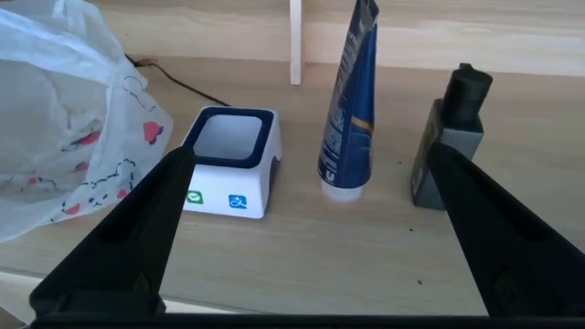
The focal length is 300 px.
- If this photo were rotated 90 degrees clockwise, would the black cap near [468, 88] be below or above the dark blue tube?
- below
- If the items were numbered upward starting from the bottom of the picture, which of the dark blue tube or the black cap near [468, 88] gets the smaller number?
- the dark blue tube
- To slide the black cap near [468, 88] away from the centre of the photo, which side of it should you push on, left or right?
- left
